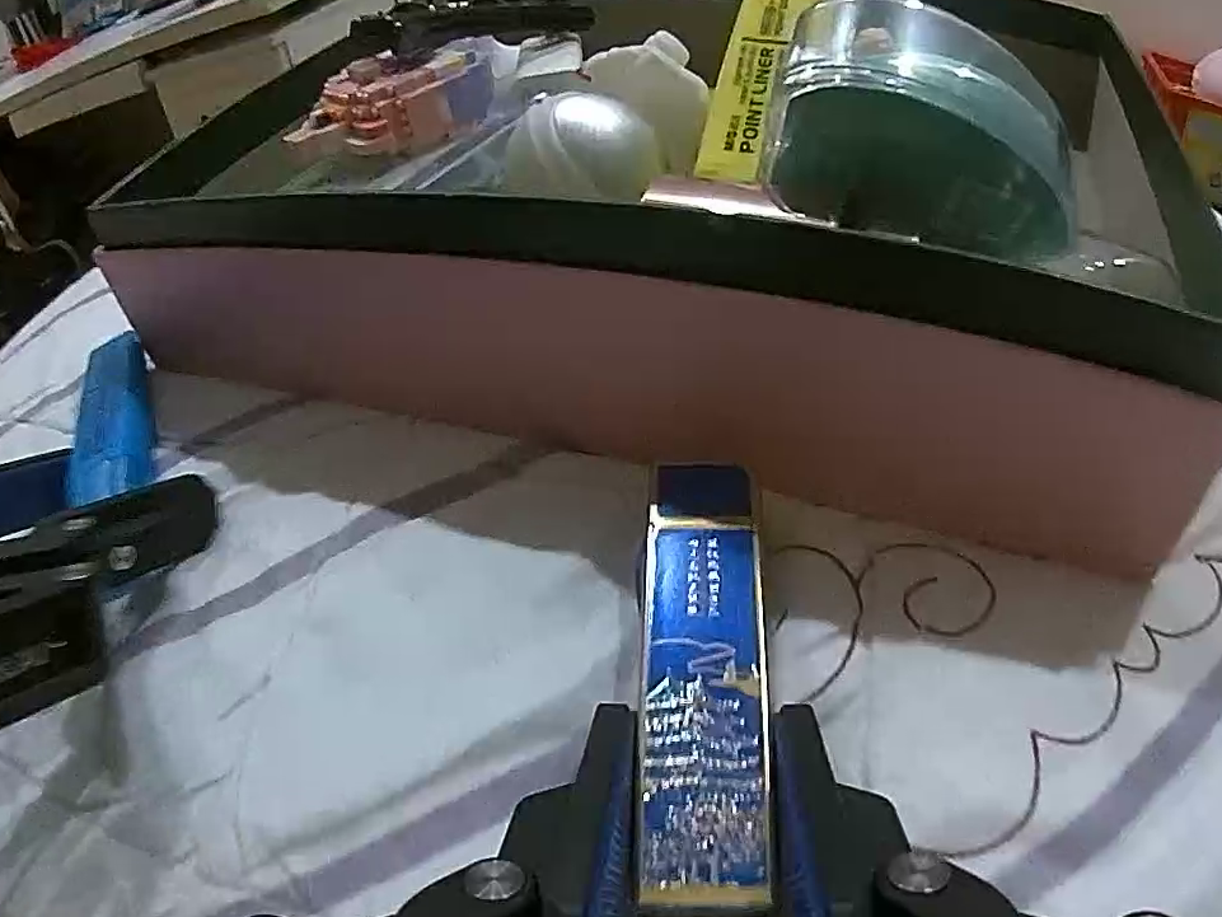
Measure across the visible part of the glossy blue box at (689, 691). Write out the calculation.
Actual size ≈ 1.8 cm
Edges: (642, 691), (764, 691)
Size in pixels = 764 - 642 = 122 px
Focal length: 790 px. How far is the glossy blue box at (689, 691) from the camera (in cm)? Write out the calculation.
Depth = focal length * actual size / size in pixels = 790 * 1.8 / 122 = 11.7 cm
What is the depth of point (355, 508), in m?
0.155
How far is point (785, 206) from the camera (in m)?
0.143
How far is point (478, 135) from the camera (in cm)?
19.3
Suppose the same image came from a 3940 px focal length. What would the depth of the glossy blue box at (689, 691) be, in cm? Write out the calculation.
Depth = focal length * actual size / size in pixels = 3940 * 1.8 / 122 = 58.1 cm
